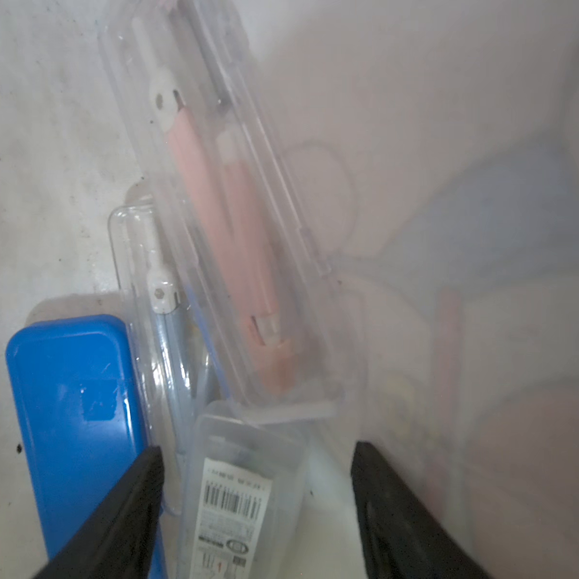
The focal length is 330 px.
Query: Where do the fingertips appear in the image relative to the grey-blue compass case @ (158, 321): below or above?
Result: Below.
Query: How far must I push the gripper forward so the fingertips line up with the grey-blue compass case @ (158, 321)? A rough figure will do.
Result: 5 cm.
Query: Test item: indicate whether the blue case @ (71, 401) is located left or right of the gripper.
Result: Left.
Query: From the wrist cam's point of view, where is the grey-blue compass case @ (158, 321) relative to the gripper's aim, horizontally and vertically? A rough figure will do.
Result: Left 4 cm, up 2 cm.
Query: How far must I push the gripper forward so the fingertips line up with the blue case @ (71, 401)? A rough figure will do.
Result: 4 cm.
